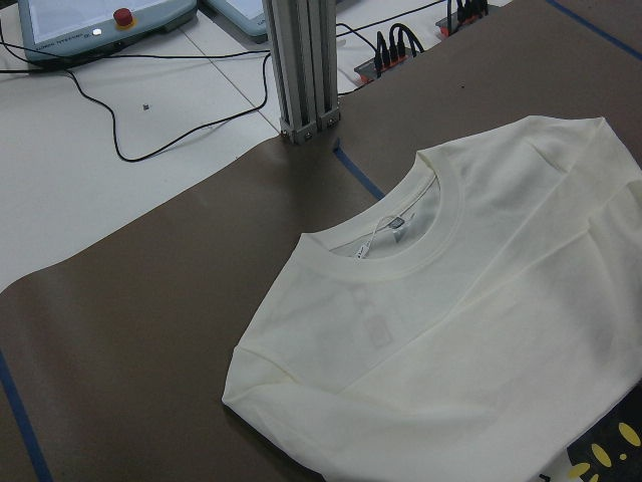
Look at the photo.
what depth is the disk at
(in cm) no disk in this image
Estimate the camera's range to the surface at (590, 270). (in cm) 44.9
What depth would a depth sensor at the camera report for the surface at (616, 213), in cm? 48.0
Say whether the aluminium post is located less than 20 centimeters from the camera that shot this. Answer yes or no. no
